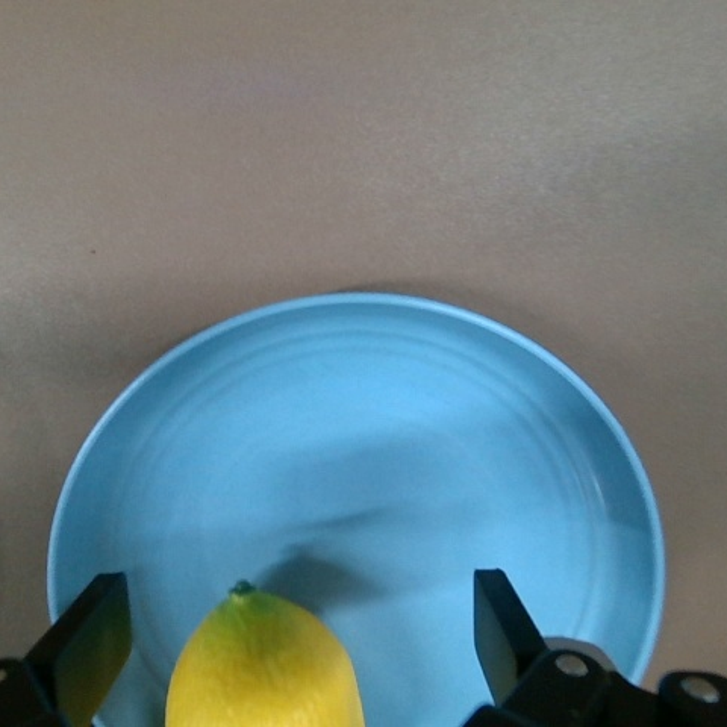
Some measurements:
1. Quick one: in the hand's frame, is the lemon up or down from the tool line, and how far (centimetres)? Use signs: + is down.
2.6
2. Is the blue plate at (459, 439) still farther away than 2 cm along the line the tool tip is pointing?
yep
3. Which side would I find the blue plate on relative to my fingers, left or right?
right
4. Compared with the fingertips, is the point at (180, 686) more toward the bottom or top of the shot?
bottom
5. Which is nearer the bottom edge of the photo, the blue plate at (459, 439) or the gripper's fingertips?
the gripper's fingertips
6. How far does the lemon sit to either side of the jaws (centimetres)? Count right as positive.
-1.1
